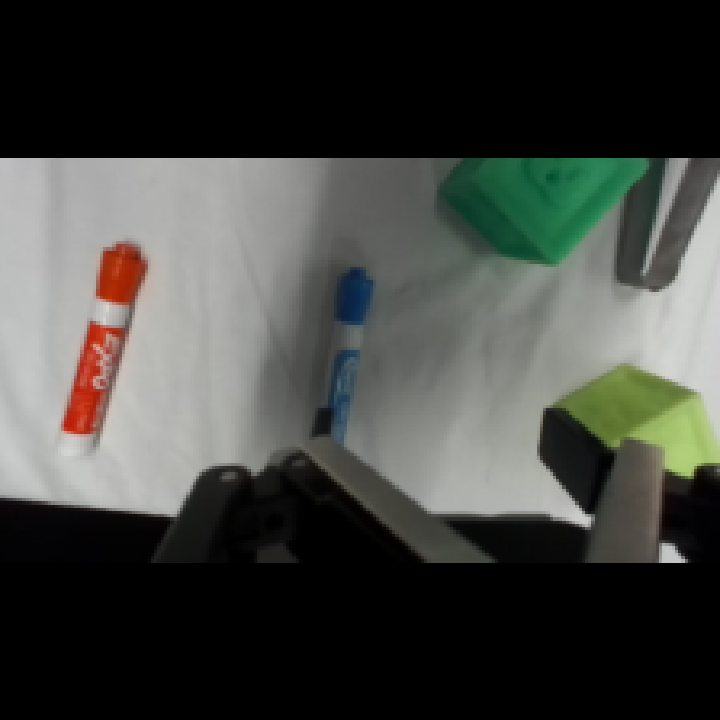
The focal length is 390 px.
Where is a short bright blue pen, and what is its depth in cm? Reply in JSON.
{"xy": [345, 358], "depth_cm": 21.5}
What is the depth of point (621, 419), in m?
0.22
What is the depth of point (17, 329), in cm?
20.8
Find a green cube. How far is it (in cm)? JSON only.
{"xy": [538, 200], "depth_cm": 16.9}
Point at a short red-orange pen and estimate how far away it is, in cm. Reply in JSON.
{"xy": [104, 348], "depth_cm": 20.7}
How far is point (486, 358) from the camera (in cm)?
24.0
